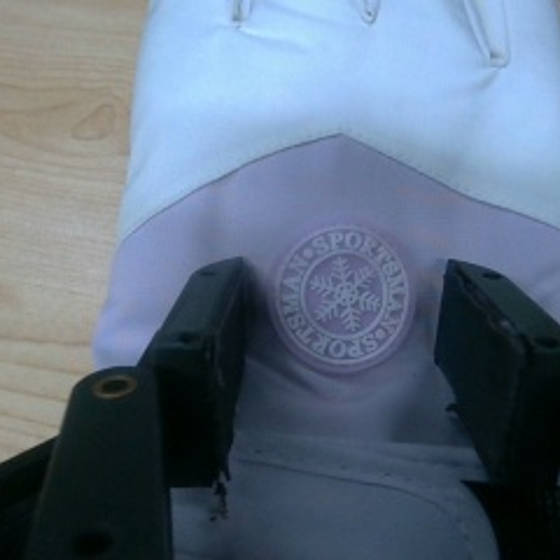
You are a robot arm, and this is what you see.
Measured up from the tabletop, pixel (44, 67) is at zero centimetres.
